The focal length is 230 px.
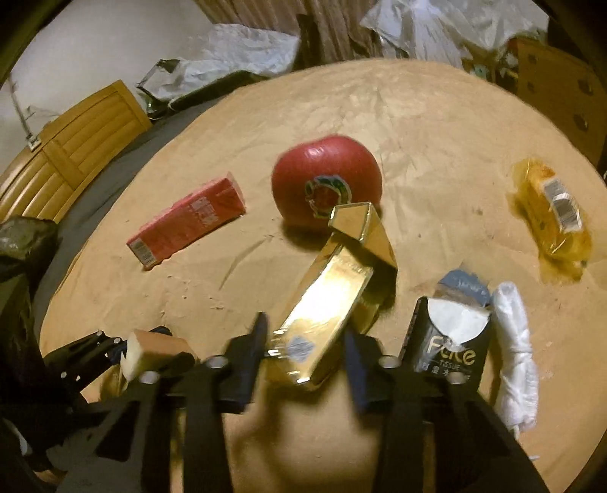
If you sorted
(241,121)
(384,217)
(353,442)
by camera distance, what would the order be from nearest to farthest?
(353,442)
(384,217)
(241,121)

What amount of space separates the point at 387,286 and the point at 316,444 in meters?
0.097

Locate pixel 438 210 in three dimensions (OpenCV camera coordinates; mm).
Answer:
(110, -38, 164)

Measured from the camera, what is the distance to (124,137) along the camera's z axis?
1088 mm

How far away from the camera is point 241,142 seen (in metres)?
0.368

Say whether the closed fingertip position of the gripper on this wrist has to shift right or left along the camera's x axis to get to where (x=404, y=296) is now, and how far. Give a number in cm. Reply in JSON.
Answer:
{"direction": "right", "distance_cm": 5.8}

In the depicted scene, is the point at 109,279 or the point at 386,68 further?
the point at 386,68

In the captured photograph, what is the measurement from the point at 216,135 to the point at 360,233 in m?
0.492

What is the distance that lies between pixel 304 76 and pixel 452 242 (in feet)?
3.077

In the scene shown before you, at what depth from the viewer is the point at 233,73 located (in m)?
1.143

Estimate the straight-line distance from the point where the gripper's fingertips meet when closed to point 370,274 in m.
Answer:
0.046

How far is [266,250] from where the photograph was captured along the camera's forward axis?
0.581ft

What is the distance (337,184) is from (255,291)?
9.0 cm

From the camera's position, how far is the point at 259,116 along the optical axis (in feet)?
1.501

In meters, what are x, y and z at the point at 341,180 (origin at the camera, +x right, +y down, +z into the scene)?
(0.022, -0.045, 0.131)

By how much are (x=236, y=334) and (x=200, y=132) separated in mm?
612

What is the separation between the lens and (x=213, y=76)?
124.9 centimetres

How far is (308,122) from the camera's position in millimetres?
351

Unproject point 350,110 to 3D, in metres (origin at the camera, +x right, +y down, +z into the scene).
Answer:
(0.084, -0.260, 0.349)

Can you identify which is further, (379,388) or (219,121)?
(219,121)

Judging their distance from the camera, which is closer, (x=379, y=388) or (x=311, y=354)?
(x=379, y=388)

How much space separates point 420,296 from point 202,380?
12.0 cm

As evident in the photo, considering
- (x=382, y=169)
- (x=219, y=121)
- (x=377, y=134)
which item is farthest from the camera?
(x=219, y=121)

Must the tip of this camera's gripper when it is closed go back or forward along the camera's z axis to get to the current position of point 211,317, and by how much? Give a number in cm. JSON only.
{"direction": "forward", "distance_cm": 2.6}

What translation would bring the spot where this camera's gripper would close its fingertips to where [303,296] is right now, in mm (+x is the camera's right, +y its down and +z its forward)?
(-1, -18, -20)

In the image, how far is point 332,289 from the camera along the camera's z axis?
4.29 inches

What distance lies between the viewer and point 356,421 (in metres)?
0.096
